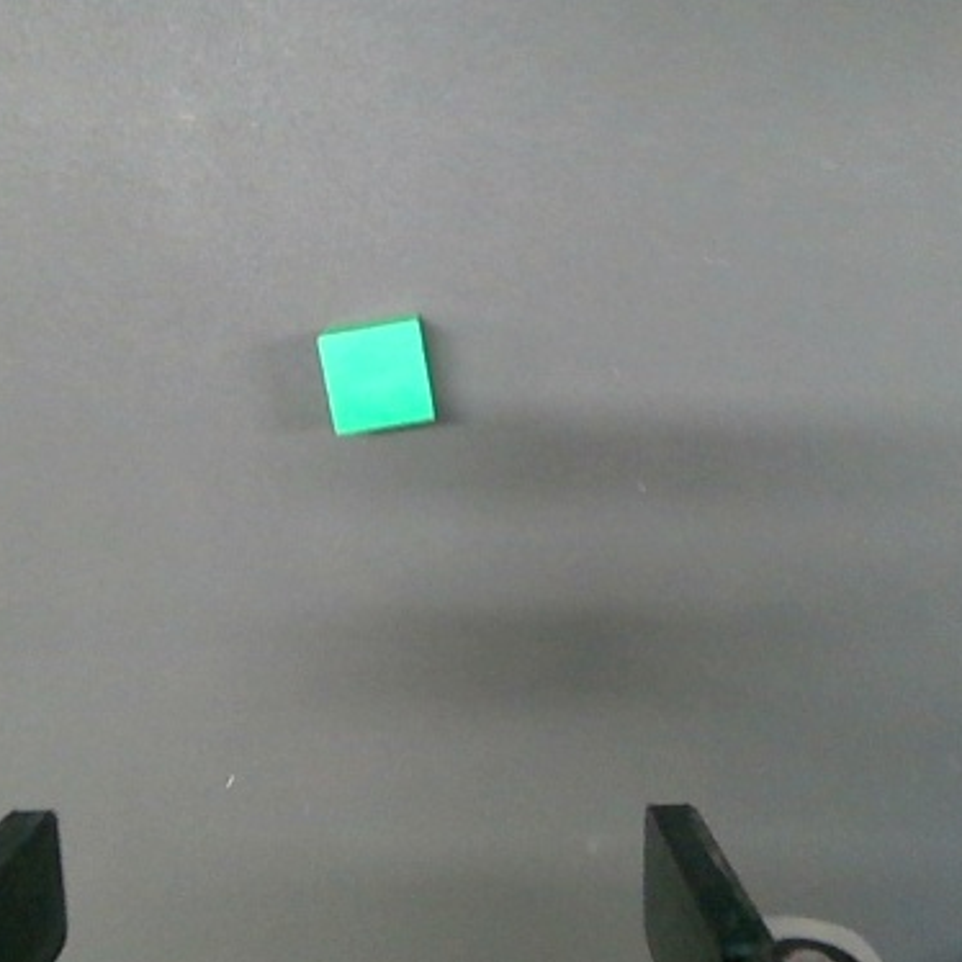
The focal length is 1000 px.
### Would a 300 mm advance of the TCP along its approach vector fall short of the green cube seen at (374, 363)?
No

